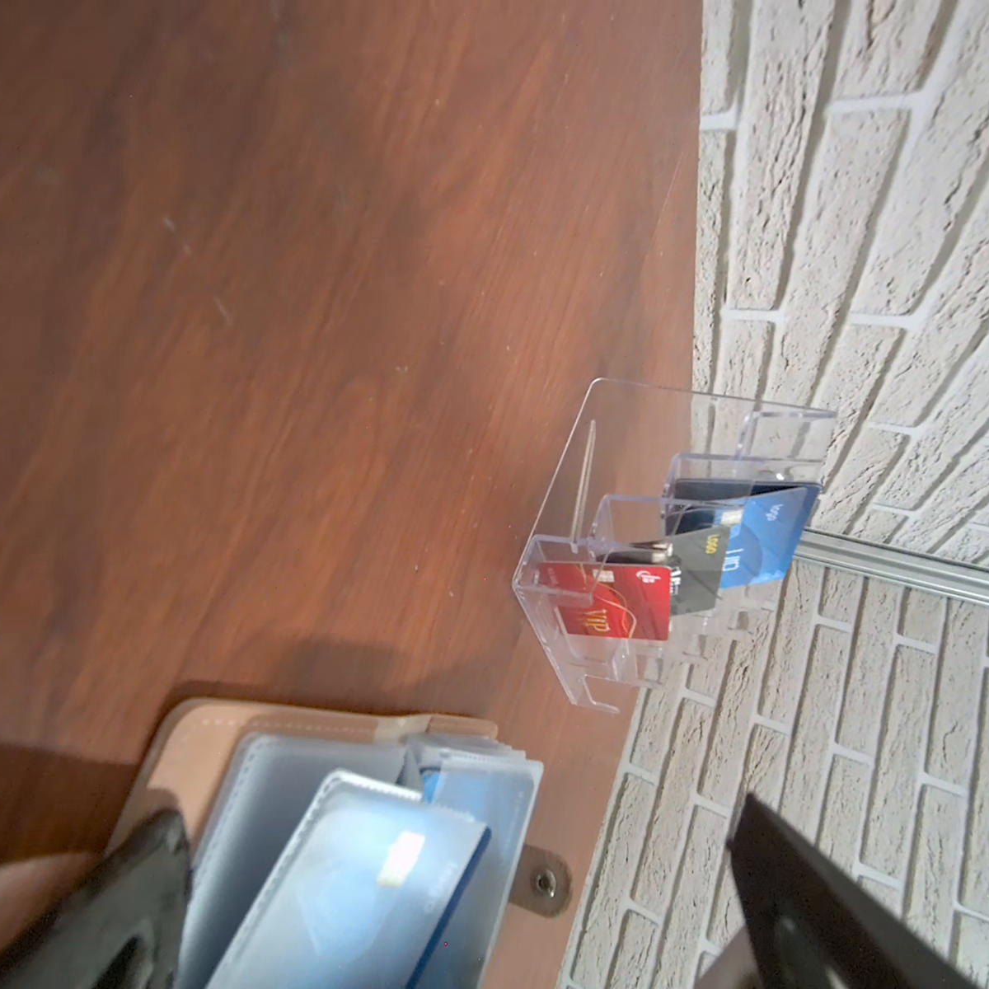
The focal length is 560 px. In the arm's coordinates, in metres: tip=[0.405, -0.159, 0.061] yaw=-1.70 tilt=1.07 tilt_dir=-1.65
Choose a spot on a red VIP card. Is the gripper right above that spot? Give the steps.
Red VIP card: at (628, 612)
Where the gripper would land: (298, 738)
Error right in the image ≈ 0.173 m
Error up in the image ≈ -0.065 m (measured in the arm's xy plane; from this camera angle, the point appears above the landing spot)
Image right, in the arm's axes = (cos(yaw), sin(yaw)) = (cos(-1.70), sin(-1.70)) = (-0.129, -0.992)
Image up, in the arm's axes = (-sin(yaw), cos(yaw)) = (0.992, -0.129)
Move = error right · image right + error up · image up = 0.173 · (-0.129, -0.992) + (-0.065) · (0.992, -0.129) = (-0.087, -0.163) m
Goal = tip + move = (0.405, -0.159) + (-0.087, -0.163) = (0.318, -0.322) m
Length of the move = √((-0.087)² + (-0.163)²) = 0.185 m
Lined up (within 0.02 m)? 0.185 ≥ 0.02, so no
